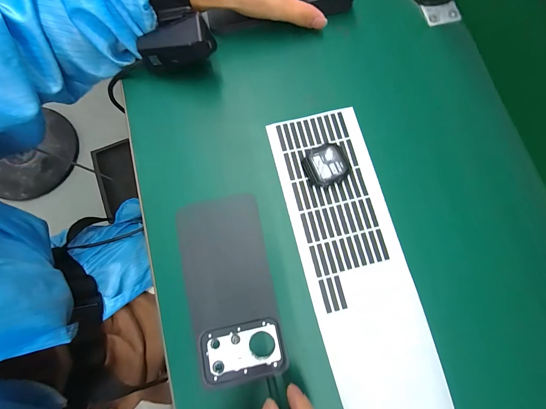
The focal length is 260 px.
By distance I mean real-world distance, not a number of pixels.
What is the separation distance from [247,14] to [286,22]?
0.04 meters

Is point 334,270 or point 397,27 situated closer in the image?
point 334,270

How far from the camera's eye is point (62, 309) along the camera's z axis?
0.23 m

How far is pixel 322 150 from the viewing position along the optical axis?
25.8 centimetres

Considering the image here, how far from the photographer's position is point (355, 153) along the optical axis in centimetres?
26.9

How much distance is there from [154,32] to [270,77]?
0.395ft

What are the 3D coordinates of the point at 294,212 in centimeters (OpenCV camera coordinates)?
(2.1, 0.7, 25.4)

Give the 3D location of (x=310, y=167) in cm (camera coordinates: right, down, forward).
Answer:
(3.6, -3.5, 25.4)

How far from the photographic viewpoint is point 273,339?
22.9 cm

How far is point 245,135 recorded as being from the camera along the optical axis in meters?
0.30

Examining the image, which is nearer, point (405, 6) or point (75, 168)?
point (405, 6)

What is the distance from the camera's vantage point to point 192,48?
23.9 cm

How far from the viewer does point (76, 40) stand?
0.826 ft

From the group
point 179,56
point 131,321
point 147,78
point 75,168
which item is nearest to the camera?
point 179,56

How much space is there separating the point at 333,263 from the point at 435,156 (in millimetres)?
200

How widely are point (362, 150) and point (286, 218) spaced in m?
0.10

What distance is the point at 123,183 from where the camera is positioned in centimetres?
71.5

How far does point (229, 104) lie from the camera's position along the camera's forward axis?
0.968 ft

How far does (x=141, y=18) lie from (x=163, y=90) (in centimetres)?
6.5

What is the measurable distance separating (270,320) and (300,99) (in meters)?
0.25

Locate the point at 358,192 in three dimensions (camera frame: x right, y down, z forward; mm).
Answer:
(84, -12, 259)

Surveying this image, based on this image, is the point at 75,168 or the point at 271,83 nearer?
the point at 271,83

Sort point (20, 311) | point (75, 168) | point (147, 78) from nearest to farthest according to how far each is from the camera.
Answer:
point (20, 311) < point (147, 78) < point (75, 168)
